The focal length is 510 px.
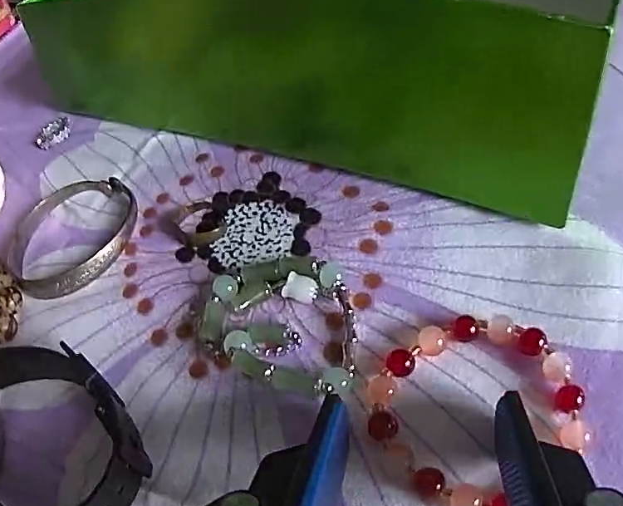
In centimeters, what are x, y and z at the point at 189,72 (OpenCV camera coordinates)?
(-5.0, -7.0, 18.8)

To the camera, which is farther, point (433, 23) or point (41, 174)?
point (41, 174)

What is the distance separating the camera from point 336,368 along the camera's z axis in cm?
13.3

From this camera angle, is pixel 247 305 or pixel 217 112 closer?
pixel 247 305

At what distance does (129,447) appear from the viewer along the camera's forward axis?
0.121m

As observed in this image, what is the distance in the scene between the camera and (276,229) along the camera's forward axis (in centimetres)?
17.7

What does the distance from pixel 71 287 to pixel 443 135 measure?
0.141 m

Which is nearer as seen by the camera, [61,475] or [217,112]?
[61,475]

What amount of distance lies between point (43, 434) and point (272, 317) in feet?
0.284

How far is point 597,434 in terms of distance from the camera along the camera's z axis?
0.110 meters

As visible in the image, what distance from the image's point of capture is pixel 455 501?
0.107 m

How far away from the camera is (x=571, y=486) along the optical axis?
0.074m

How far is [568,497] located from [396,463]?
0.053 meters

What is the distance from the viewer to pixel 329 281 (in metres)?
0.153

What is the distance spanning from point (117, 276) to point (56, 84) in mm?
145

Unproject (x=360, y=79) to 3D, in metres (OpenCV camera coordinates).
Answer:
(0.013, -0.053, 0.150)

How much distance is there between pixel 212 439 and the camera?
13.3 cm
